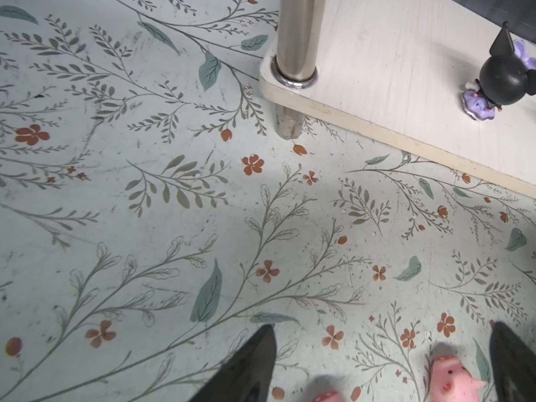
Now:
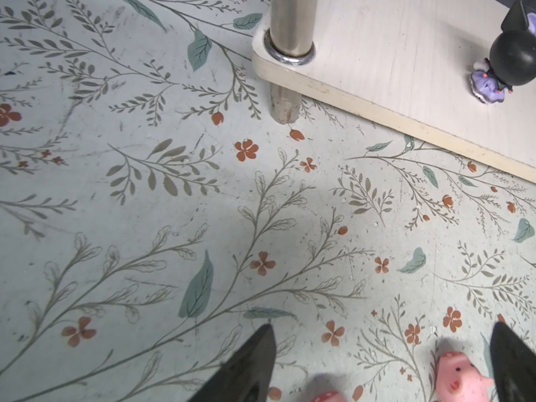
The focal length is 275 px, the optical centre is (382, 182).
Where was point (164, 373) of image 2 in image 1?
[177, 373]
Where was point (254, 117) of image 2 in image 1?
[260, 133]
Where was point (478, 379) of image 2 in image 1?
[469, 381]
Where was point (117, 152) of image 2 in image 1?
[134, 168]
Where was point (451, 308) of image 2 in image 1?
[445, 314]
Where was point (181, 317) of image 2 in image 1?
[192, 321]
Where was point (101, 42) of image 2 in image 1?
[121, 65]
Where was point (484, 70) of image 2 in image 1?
[475, 90]
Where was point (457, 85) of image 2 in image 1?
[450, 104]
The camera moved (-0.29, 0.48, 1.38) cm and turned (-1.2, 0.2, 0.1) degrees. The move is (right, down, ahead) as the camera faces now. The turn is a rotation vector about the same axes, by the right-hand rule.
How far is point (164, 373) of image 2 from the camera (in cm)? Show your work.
In image 1: (177, 373)
Lens distortion: small, but non-square pixels can throw off triangulation
Estimated depth ≈ 14.2 cm
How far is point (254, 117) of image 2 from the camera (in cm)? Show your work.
In image 1: (260, 133)
Lens distortion: small
Corrected for the turn = (260, 133) rotated by (1.2, -0.2, -0.1) degrees = (258, 127)
Disparity in y = 127 − 117 = 10 px
Pixels from centre = 127 − 182 = -55 px
Depth = (focal length × move down − pixels from centre × move ahead) / disparity = (275 × 0.48 − (-55) × 1.38) / 10 = (132 − (-75.9)) / 10 = 207.9 / 10 = 20.8 cm
